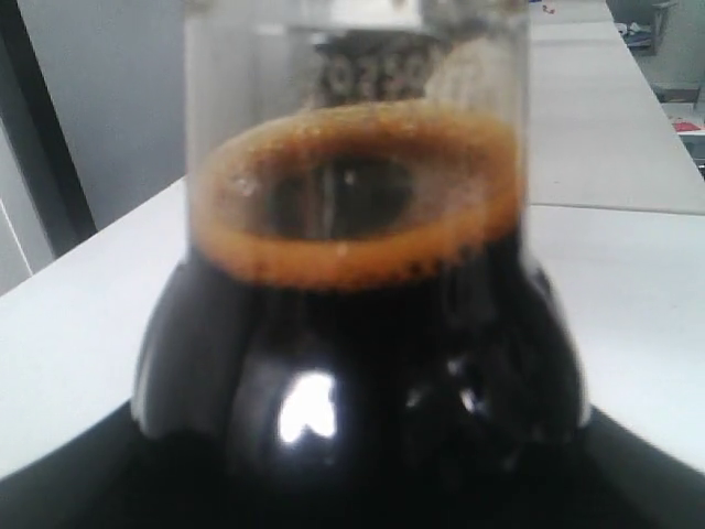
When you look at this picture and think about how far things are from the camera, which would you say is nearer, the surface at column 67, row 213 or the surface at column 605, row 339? surface at column 605, row 339
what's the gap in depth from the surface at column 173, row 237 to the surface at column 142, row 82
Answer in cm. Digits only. 57.3
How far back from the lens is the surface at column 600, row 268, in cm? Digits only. 49.7
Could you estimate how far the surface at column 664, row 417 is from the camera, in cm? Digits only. 34.2
